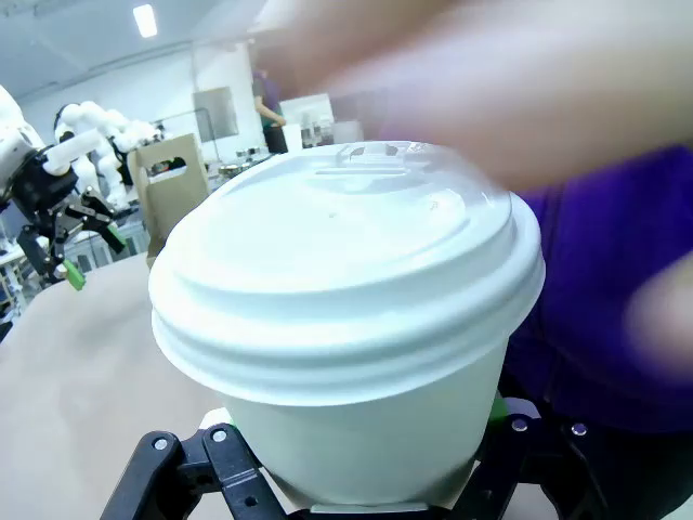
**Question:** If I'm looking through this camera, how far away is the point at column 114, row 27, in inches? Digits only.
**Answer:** 129.6

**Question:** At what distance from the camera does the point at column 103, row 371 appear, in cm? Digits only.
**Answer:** 38.9

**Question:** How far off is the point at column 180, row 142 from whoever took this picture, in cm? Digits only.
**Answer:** 48.4

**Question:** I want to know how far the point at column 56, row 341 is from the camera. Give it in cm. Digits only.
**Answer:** 47.4

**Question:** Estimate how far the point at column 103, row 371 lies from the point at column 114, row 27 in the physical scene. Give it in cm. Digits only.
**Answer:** 468.7

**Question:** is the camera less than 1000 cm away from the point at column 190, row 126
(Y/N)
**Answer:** Y

